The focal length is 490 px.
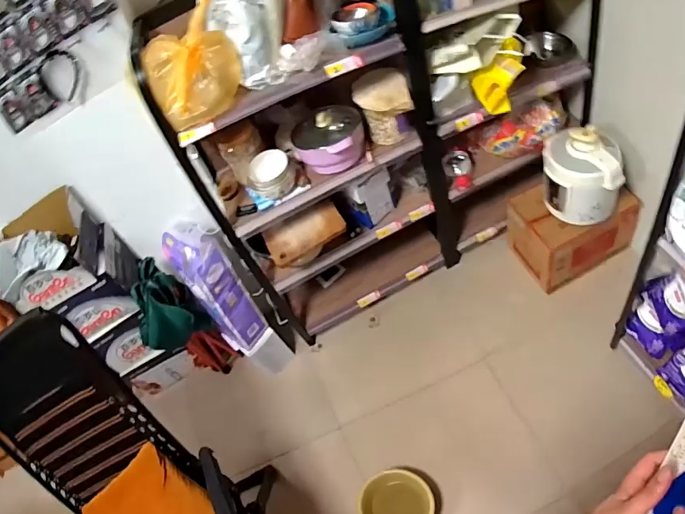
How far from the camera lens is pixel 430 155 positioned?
1529 millimetres

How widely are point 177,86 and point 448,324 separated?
1.32 m

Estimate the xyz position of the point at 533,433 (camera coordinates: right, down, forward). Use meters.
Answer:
(0.650, 0.650, 1.574)

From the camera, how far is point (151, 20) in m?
1.14

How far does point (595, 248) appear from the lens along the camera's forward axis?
1.66 meters

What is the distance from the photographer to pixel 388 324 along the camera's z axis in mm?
1962

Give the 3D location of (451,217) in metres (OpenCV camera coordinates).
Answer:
(0.404, -0.147, 1.773)

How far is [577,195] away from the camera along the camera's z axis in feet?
4.83

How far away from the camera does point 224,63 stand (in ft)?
3.52

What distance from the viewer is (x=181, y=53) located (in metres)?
1.02

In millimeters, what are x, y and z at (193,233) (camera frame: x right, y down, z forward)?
(-480, -65, 1495)

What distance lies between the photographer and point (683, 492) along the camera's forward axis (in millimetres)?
333

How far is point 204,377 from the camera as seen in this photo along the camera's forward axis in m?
2.05
